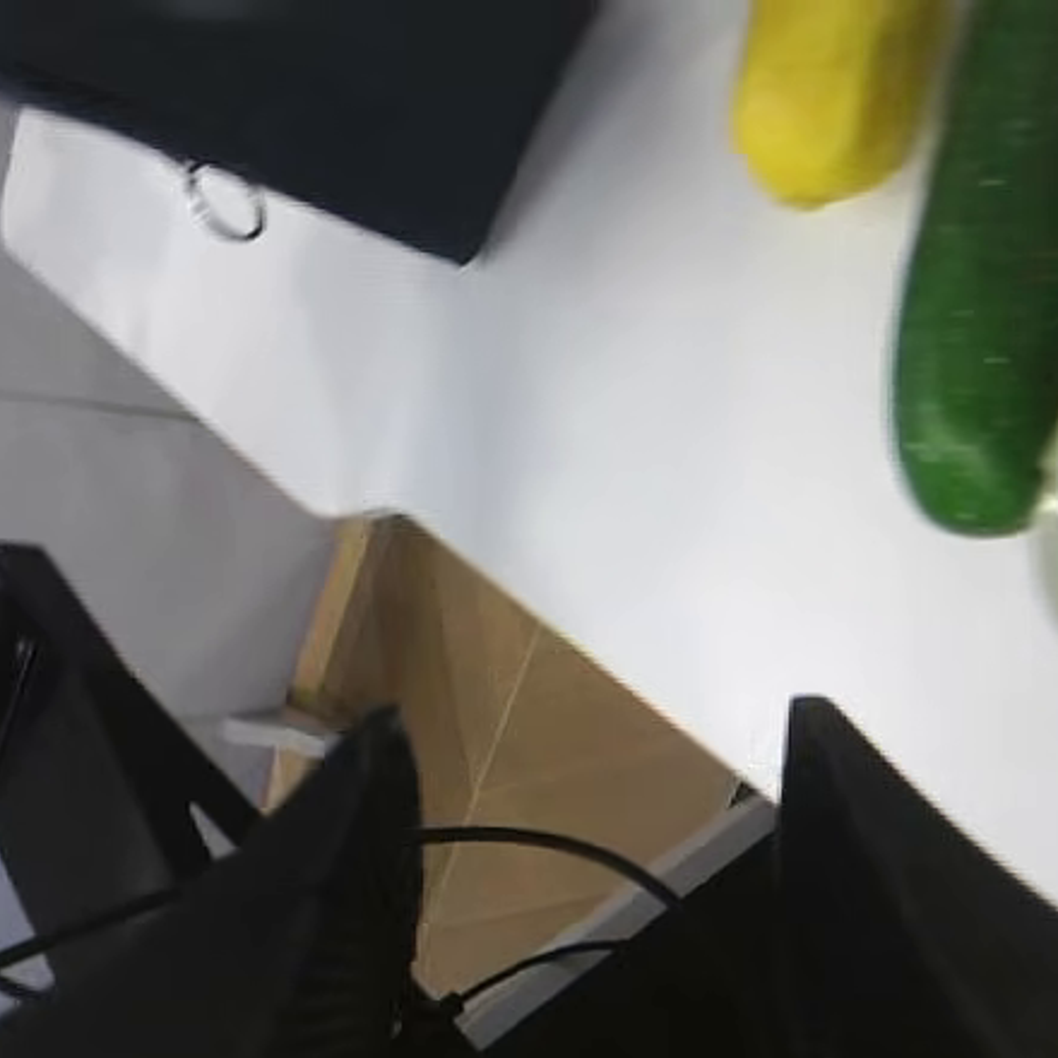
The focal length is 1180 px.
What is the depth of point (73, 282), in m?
0.68
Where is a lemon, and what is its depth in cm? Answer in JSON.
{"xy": [837, 97], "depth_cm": 27.4}
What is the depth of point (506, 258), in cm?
41.1
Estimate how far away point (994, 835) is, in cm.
27.5
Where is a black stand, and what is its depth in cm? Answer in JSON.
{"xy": [44, 722], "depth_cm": 58.0}
